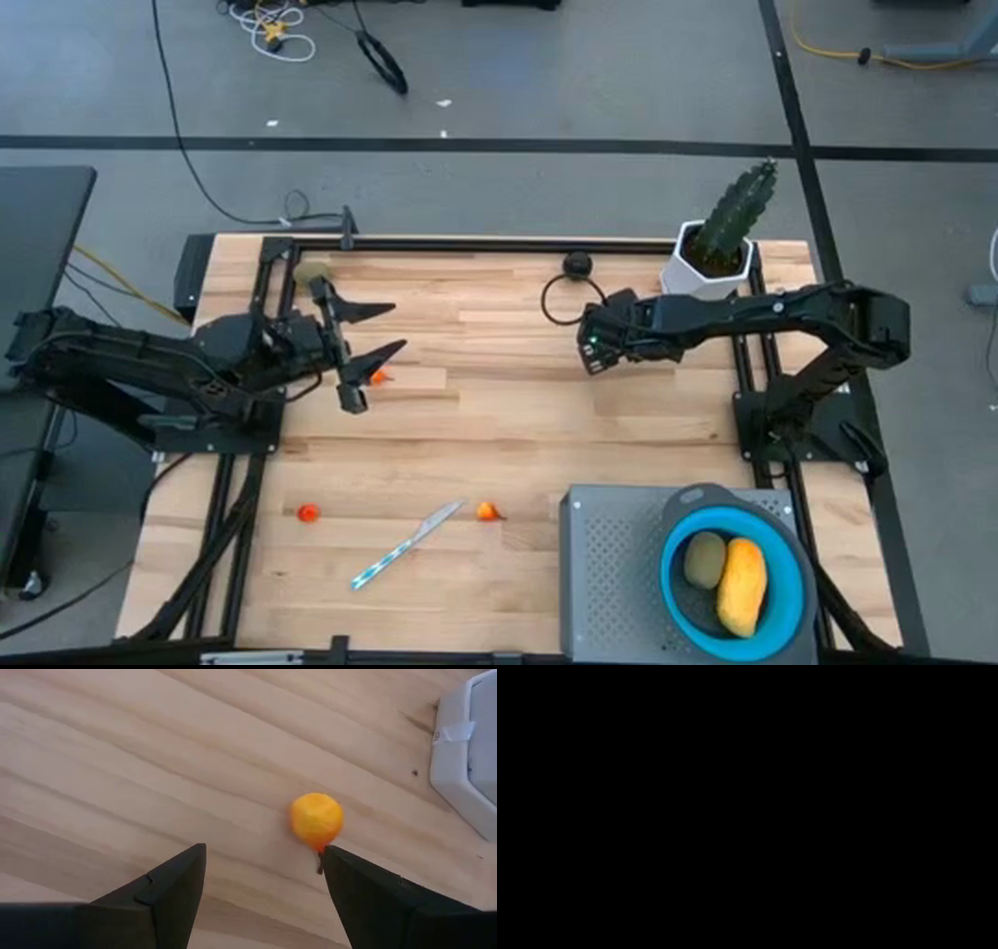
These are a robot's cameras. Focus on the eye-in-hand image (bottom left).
Prompt: Where is the small orange-red fruit near <316, 821> relative to my fingertips, in my own frame? Answer in a sentence.
Response: Go 1.1 inches right, 0.0 inches up and 1.4 inches forward.

